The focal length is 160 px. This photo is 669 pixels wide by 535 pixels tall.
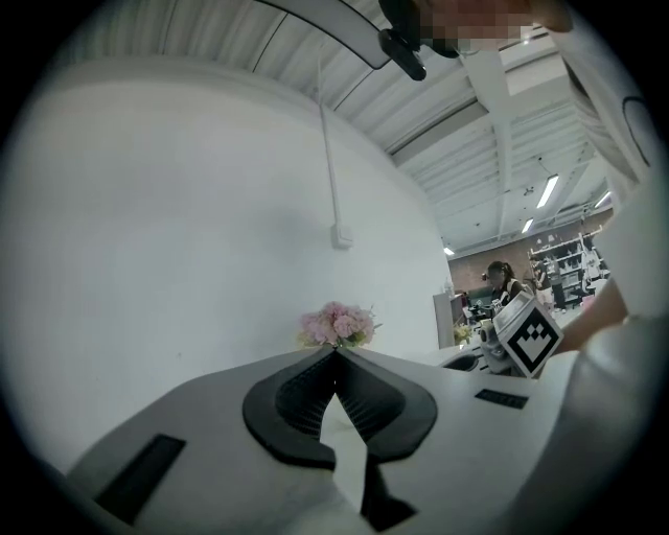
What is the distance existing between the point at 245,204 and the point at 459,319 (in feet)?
6.33

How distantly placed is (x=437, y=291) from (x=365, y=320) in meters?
1.43

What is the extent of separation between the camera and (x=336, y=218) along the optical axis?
2.217ft

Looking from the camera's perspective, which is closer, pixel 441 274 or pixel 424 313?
pixel 424 313

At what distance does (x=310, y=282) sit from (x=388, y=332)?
48.4 cm

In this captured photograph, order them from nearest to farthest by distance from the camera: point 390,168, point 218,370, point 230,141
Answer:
point 218,370
point 230,141
point 390,168

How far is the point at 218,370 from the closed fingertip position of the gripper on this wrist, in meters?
0.39

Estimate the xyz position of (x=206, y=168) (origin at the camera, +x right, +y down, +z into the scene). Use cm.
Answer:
(-40.8, -31.4, 36.6)

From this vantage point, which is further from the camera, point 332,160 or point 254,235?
point 332,160

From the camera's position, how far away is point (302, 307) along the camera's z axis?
0.48 m

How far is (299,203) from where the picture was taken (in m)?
0.57

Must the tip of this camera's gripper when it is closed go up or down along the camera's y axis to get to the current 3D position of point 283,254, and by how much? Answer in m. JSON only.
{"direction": "up", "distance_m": 0.096}

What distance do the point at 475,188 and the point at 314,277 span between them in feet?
10.84

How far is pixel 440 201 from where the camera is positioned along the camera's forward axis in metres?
2.52

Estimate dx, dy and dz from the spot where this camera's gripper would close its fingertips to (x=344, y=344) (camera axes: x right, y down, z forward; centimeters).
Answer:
(1.1, 11.2, 21.2)

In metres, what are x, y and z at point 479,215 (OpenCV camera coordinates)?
(3.531, -1.287, 2.986)

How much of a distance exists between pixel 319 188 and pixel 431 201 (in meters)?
2.77

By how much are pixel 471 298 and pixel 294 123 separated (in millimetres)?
4601

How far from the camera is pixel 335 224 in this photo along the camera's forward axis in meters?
0.62

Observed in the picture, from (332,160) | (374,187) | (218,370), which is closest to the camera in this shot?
(218,370)

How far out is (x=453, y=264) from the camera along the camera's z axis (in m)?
5.58

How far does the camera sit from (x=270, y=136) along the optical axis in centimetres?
55.4

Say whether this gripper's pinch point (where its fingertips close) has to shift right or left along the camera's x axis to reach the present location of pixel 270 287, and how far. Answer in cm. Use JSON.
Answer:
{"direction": "left", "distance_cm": 19.5}

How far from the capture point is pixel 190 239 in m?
0.32

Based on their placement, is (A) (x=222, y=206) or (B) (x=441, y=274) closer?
(A) (x=222, y=206)

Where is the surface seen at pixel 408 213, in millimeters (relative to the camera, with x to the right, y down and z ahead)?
(668, -502, 1340)

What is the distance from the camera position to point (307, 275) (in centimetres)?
51.7
